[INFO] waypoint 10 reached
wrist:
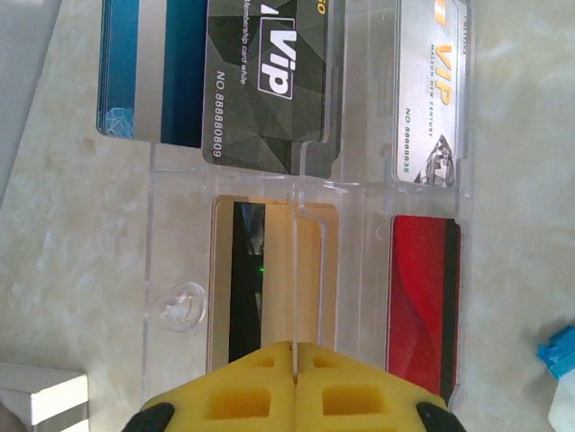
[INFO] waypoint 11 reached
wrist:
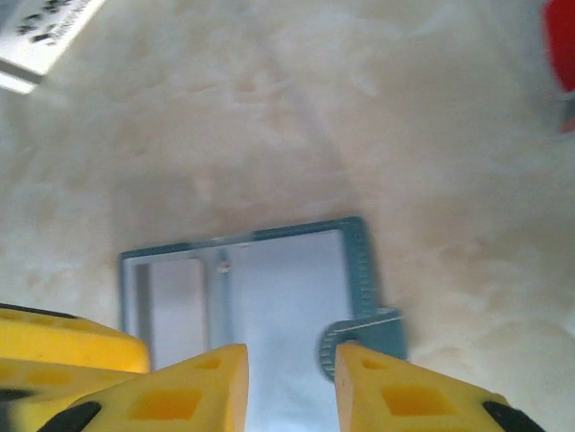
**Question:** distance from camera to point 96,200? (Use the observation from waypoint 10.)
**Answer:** Close to 28.0 centimetres.

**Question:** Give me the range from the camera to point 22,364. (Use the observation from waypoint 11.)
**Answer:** Somewhere near 10.1 centimetres.

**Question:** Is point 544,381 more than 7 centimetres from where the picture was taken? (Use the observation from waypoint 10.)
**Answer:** yes

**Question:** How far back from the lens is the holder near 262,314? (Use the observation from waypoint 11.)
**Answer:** I'd estimate 18.1 centimetres.

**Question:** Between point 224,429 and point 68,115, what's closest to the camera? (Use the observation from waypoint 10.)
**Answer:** The nearer one is point 224,429.

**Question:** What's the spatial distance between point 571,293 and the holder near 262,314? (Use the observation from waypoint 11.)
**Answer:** 12.4 centimetres

